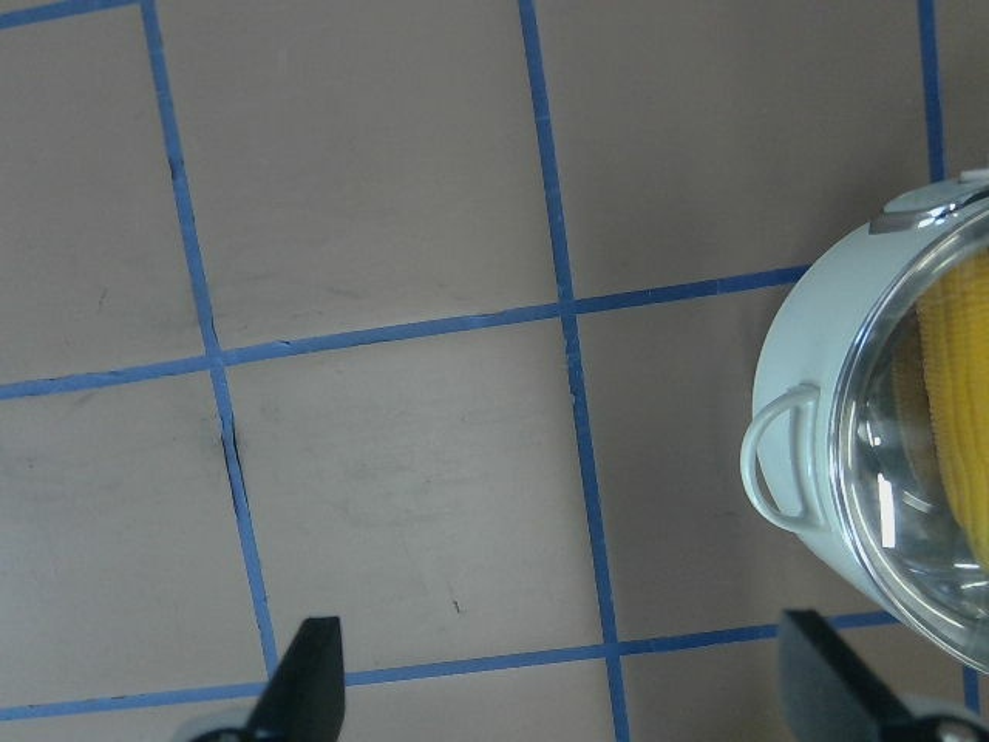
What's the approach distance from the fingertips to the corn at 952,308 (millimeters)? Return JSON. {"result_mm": 215}
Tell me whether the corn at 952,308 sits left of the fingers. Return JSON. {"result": false}
